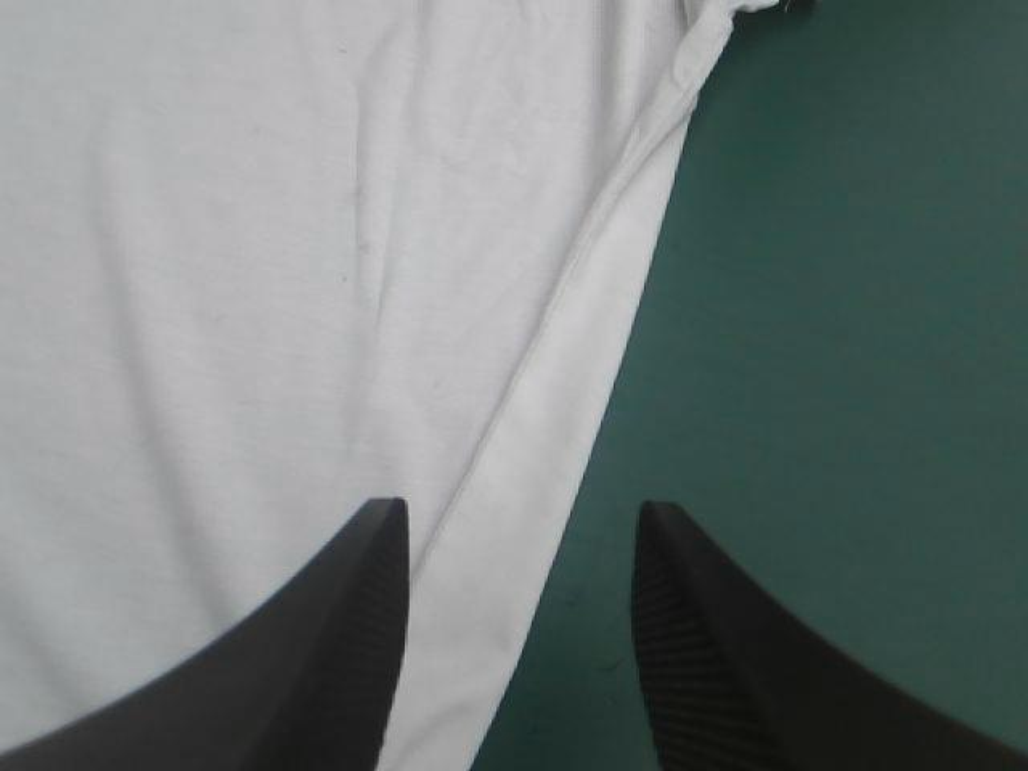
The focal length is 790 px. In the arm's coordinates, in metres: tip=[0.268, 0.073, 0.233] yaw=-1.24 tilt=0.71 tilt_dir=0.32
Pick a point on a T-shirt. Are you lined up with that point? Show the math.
T-shirt: at (326, 244)
Spot straight below the gripper: (507, 599)
Offset right in the image ≈ -0.071 m
Offset up in the image ≈ 0.128 m
Image right, in the arm's axes = (cos(yaw), sin(yaw)) = (cos(-1.24), sin(-1.24)) = (0.325, -0.946)
Image up, in the arm's axes = (-sin(yaw), cos(yaw)) = (0.946, 0.325)
Move = offset right * image right + offset up * image up = -0.071 * (0.325, -0.946) + 0.128 * (0.946, 0.325) = (0.098, 0.109) m
New position = tip + move = (0.268, 0.073) + (0.098, 0.109) = (0.366, 0.182) m
Length of the move = sqrt(0.098^2 + 0.109^2) = 0.147 m
Lined up (within 0.02 m)? 0.147 >= 0.02, so no
